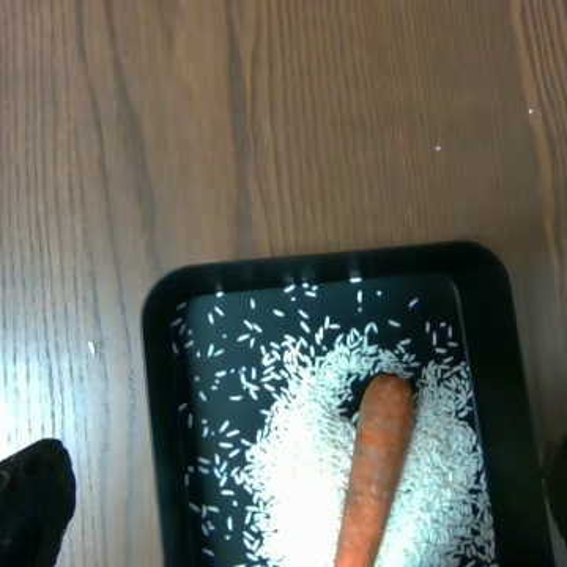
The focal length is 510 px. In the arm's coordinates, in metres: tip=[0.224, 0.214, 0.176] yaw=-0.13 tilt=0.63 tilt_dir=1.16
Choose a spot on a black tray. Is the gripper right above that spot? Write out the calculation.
Black tray: pixel (457, 266)
Spot straight below the gripper: (233, 395)
Gap right in the picture ≈ 0.125 m
Gap up in the picture ≈ 0.073 m
Picture right, in the arm's axes = (cos(yaw), sin(yaw)) = (cos(-0.13), sin(-0.13)) = (0.992, -0.130)
Picture up, in the arm's axes = (-sin(yaw), cos(yaw)) = (0.130, 0.992)
Move = gap right · picture right + gap up · picture up = 0.125 · (0.992, -0.130) + 0.073 · (0.130, 0.992) = (0.133, 0.056) m
Goal = tip + move = (0.224, 0.214) + (0.133, 0.056) = (0.357, 0.270) m
Distance to move = √(0.133² + 0.056²) = 0.144 m
Lined up (within 0.02 m)? 0.144 ≥ 0.02, so no
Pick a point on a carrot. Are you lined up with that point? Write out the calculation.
Carrot: pixel (388, 400)
Spot straight below the gripper: (233, 395)
Gap right in the picture ≈ 0.078 m
Gap up in the picture ≈ -0.001 m
Picture right, in the arm's axes = (cos(yaw), sin(yaw)) = (cos(-0.13), sin(-0.13)) = (0.992, -0.130)
Picture up, in the arm's axes = (-sin(yaw), cos(yaw)) = (0.130, 0.992)
Move = gap right · picture right + gap up · picture up = 0.078 · (0.992, -0.130) + (-0.001) · (0.130, 0.992) = (0.077, -0.011) m
Goal = tip + move = (0.224, 0.214) + (0.077, -0.011) = (0.301, 0.203) m
Distance to move = √(0.077² + (-0.011)²) = 0.078 m
Lined up (within 0.02 m)? 0.078 ≥ 0.02, so no
